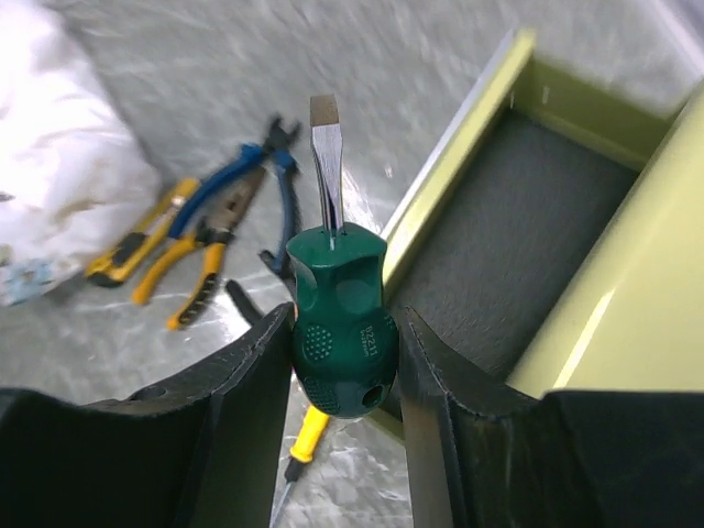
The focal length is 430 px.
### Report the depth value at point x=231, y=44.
Around 16.7 inches.

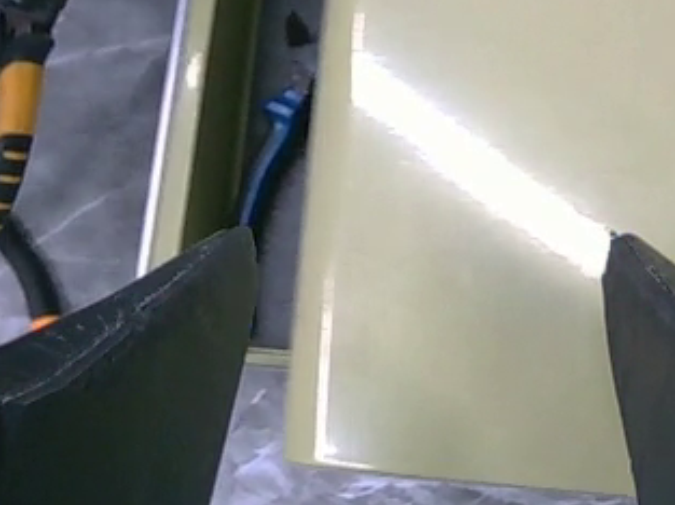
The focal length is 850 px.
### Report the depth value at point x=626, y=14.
Around 8.3 inches.

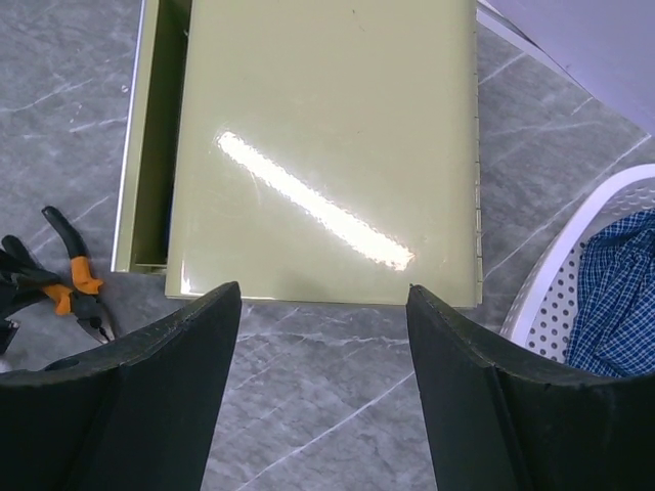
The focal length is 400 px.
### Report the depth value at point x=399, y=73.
Around 7.5 inches.

